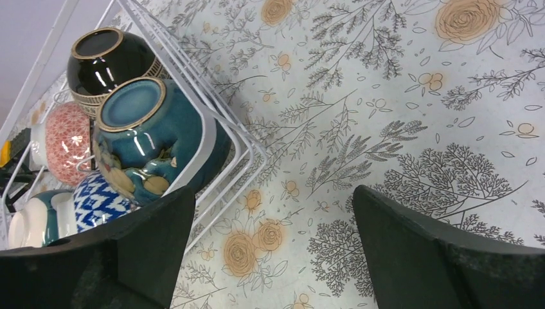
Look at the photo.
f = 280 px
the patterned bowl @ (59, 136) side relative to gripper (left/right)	left
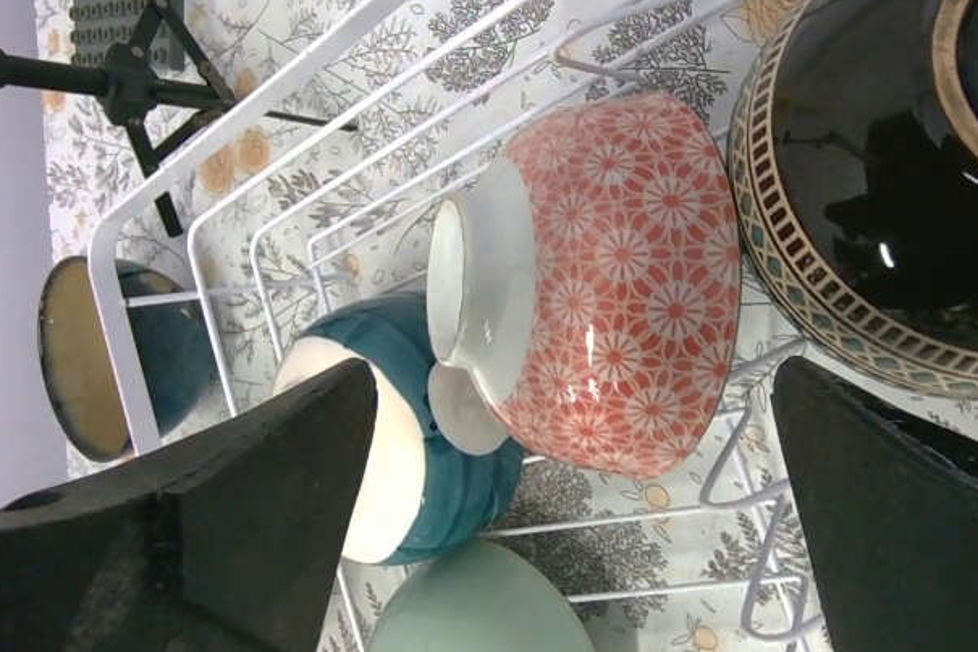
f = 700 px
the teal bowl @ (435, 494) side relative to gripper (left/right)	left
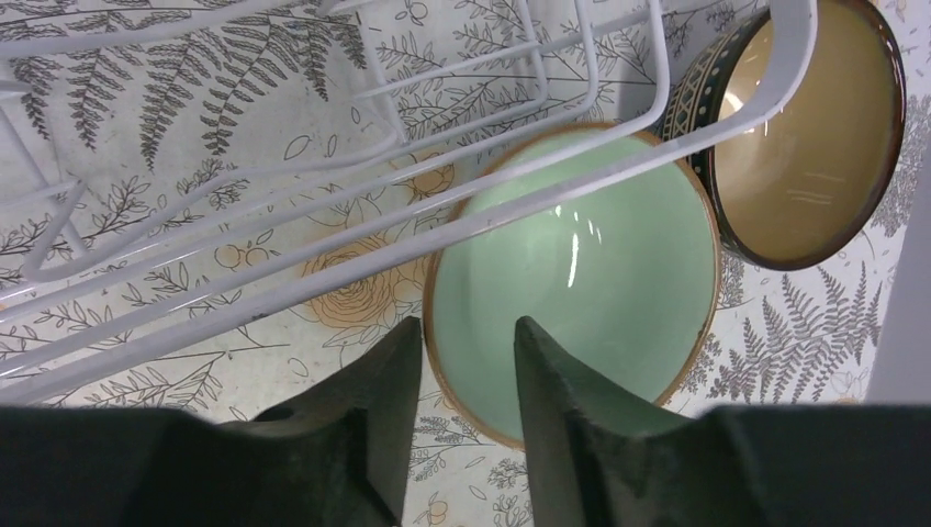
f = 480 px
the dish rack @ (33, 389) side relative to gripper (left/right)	left
